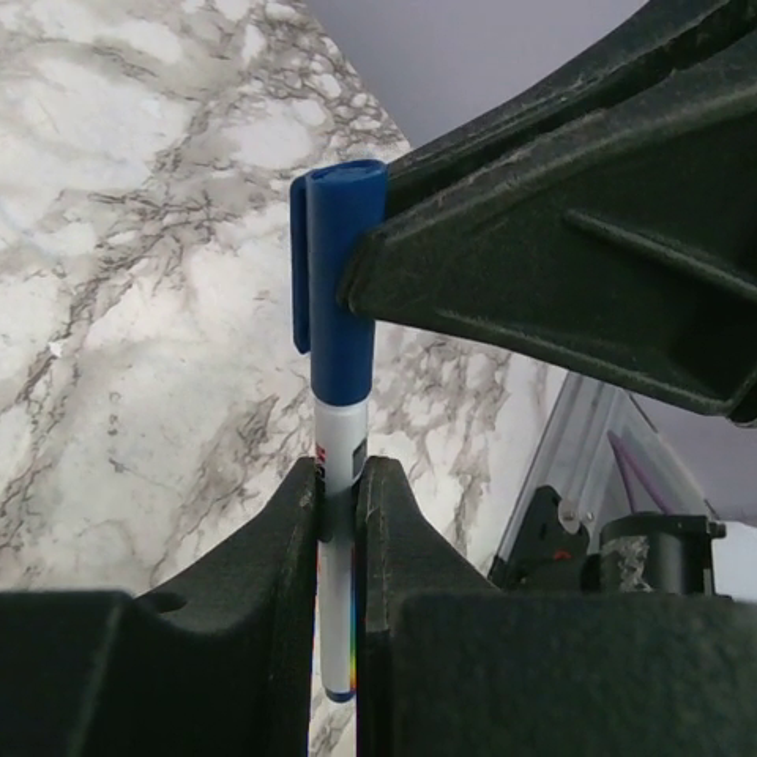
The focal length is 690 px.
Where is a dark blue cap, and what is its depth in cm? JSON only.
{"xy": [336, 196], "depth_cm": 9.7}
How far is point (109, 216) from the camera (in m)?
0.38
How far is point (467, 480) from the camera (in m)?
0.52
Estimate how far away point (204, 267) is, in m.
0.42
